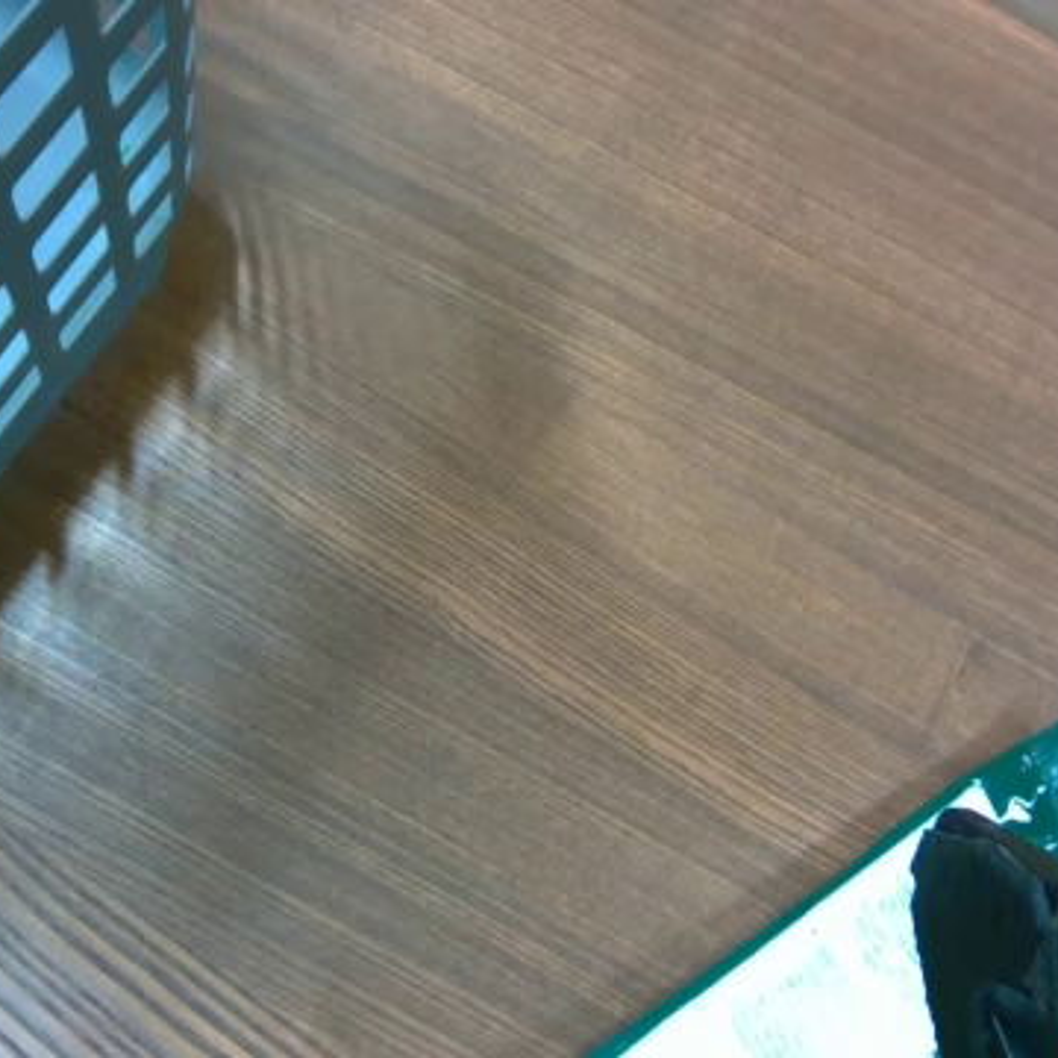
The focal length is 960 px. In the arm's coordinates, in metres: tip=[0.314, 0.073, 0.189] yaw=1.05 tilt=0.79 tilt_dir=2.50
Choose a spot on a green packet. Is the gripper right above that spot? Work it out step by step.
Green packet: pixel (815, 994)
Spot straight below the gripper: (346, 859)
Error right in the image ≈ 0.143 m
Error up in the image ≈ -0.039 m
Image right, in the arm's axes = (cos(yaw), sin(yaw)) = (cos(1.05), sin(1.05)) = (0.498, 0.867)
Image up, in the arm's axes = (-sin(yaw), cos(yaw)) = (-0.867, 0.498)
Move = error right × image right + error up × image up = 0.143 × (0.498, 0.867) + (-0.039) × (-0.867, 0.498) = (0.105, 0.105) m
Goal = tip + move = (0.314, 0.073) + (0.105, 0.105) = (0.419, 0.178) m
Length of the move = √(0.105² + 0.105²) = 0.148 m
Lined up (within 0.02 m)? 0.148 ≥ 0.02, so no
